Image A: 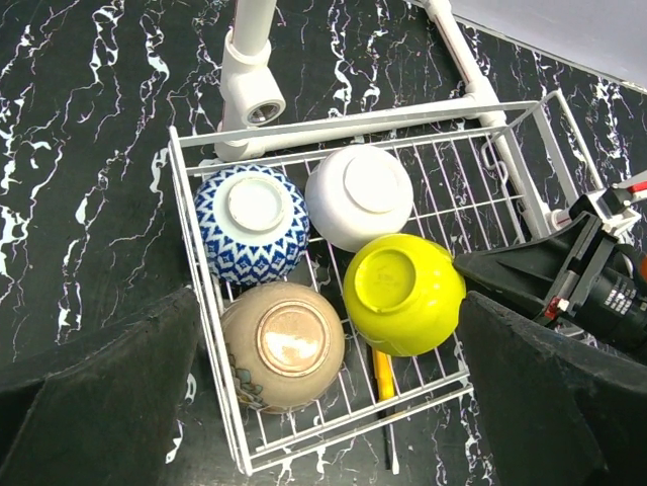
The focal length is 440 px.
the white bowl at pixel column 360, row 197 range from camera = 0.404 m
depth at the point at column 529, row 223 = 0.566 m
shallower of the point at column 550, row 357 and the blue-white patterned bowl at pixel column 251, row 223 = the point at column 550, row 357
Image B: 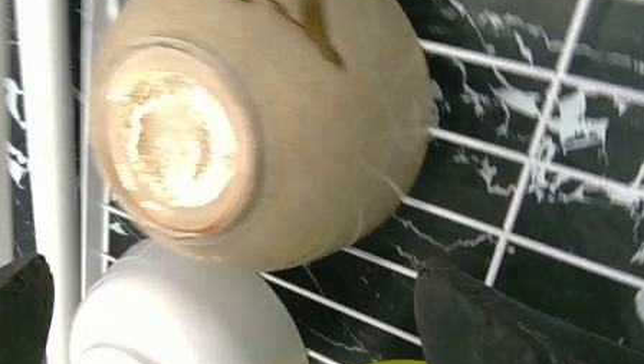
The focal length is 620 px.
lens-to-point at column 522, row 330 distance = 0.099 m
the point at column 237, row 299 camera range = 0.240 m
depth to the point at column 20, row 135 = 0.358 m
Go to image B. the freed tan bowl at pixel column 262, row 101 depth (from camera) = 0.166 m
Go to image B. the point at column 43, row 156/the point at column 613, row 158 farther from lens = the point at column 43, row 156
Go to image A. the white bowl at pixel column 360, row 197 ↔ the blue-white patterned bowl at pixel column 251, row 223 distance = 0.106 m
